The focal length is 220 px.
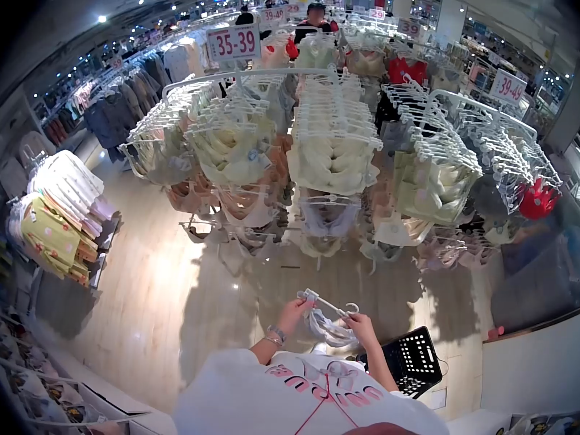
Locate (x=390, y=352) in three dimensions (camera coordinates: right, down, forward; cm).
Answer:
(64.0, 88.0, 114.8)

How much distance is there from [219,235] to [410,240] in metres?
1.09

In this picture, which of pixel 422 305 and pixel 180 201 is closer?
pixel 180 201

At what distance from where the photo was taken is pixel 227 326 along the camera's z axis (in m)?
1.46

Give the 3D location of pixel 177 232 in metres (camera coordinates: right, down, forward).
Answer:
(-1.038, 0.132, 1.870)

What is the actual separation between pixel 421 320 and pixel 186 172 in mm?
1718

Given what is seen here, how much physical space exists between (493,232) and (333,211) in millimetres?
1002

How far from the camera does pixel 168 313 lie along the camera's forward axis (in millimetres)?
1433

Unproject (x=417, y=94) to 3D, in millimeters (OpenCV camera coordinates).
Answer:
(553, -556, 759)

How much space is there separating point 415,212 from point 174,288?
1720mm

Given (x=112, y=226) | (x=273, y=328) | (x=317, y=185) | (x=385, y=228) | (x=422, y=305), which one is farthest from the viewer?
(x=112, y=226)

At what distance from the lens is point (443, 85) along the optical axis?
118.7 cm

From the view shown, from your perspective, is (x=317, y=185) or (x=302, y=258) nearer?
(x=317, y=185)

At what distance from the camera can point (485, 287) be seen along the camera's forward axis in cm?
127.9

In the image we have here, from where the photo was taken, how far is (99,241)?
1.65 m

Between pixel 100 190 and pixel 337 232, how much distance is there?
6.555ft

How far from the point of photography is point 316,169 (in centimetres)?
71.9

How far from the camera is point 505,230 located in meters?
0.80

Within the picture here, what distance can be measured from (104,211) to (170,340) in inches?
52.41

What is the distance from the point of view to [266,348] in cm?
48.9

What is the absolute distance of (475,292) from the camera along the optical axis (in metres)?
1.30

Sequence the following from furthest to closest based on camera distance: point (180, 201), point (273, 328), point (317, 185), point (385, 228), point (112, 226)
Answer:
point (112, 226) > point (180, 201) > point (385, 228) > point (317, 185) > point (273, 328)

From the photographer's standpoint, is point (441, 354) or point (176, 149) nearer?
point (176, 149)
